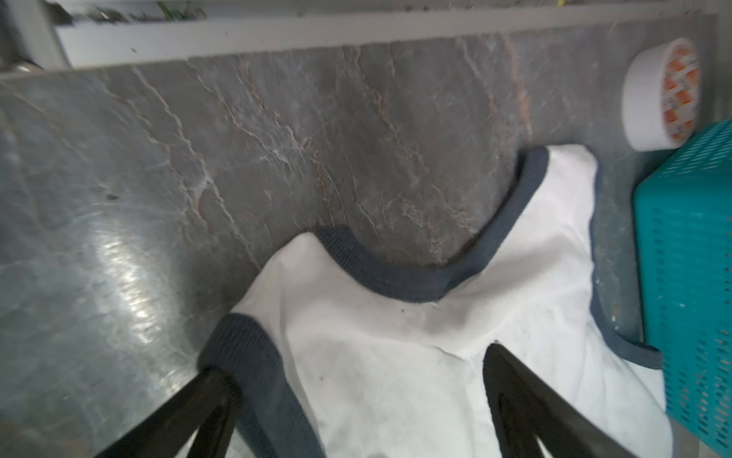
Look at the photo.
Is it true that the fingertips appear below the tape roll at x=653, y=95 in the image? Yes.
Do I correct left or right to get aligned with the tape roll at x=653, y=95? Horizontally, the tape roll at x=653, y=95 is offset from the gripper to the right.
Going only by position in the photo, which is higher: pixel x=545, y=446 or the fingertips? In the photo, the fingertips appear higher than pixel x=545, y=446.
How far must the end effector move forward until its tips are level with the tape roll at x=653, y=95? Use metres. The tape roll at x=653, y=95 lies ahead of the gripper tips, along the gripper axis, by 0.185 metres.
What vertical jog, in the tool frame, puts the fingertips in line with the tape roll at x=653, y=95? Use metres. The gripper's vertical error to the tape roll at x=653, y=95, expressed in its own frame, is 0.079 metres up.
